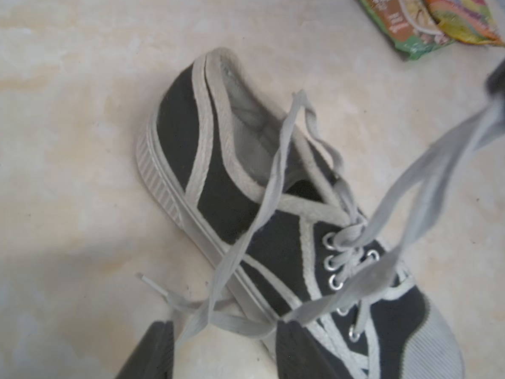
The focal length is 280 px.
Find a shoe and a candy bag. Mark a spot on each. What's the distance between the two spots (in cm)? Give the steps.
Shoe: at (262, 205), depth ≈ 12.7 cm
Candy bag: at (458, 7), depth ≈ 38.9 cm
Difference across the image ≈ 37.8 cm
Depth difference = 38.9 − 12.7 = 26.2 cm
Total distance = √(difference across the image² + depth difference²) = √(37.8² + 26.2²) = 46.0 cm
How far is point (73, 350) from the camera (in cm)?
14.1
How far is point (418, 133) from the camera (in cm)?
29.8
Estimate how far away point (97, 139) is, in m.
0.186
